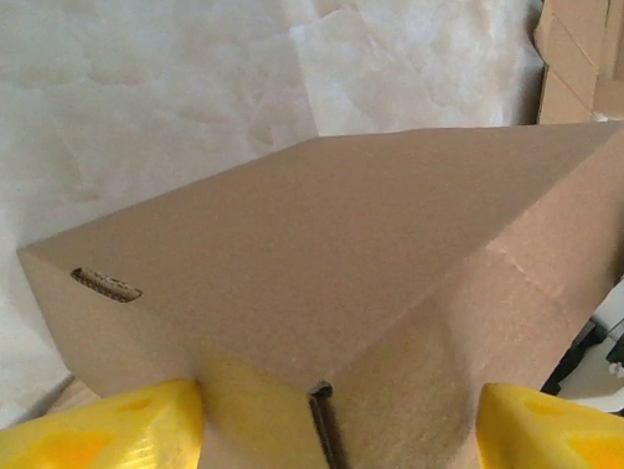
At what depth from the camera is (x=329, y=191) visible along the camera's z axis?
160 mm

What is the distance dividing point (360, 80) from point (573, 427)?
0.240 m

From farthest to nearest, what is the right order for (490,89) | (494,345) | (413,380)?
(490,89), (494,345), (413,380)

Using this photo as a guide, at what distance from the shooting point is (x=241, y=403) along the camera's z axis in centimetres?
8.6

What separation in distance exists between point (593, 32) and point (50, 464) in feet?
2.049

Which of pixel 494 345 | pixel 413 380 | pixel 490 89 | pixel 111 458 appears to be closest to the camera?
pixel 111 458

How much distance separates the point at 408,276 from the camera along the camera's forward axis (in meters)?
0.094

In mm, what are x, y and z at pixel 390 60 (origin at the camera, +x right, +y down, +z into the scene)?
(48, -106, 294)

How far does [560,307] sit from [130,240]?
12.9 centimetres

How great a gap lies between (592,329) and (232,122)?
0.172 metres

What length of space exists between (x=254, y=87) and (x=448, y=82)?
16.9 centimetres

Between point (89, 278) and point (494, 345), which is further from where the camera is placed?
point (89, 278)

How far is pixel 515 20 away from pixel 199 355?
414mm

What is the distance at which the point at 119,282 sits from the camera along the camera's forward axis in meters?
0.125

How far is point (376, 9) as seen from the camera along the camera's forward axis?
0.281 meters

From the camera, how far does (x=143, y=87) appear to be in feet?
0.640

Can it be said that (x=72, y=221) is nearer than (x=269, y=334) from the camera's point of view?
No

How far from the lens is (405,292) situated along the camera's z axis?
89 mm

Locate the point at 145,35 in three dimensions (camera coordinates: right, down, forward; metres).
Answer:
(-0.065, -0.079, 0.194)

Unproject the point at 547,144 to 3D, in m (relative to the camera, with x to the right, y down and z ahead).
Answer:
(0.075, -0.029, 0.152)

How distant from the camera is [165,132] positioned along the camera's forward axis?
20.4 centimetres

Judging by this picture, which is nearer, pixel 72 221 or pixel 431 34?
pixel 72 221

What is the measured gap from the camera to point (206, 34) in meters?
0.211
